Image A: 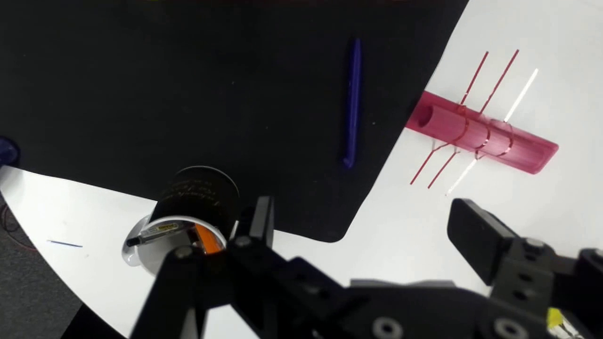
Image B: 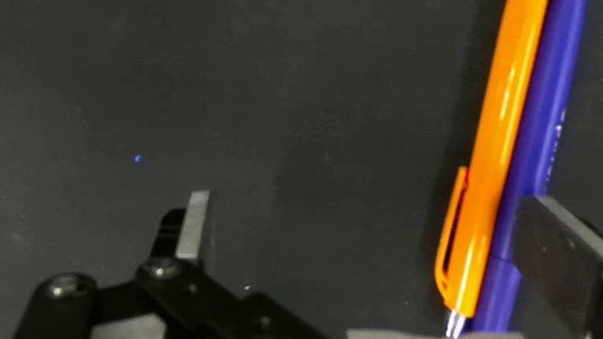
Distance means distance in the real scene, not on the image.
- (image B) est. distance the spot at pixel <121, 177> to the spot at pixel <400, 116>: 10 cm
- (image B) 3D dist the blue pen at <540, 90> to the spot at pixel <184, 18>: 11 cm
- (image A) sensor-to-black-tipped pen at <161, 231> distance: 30 cm
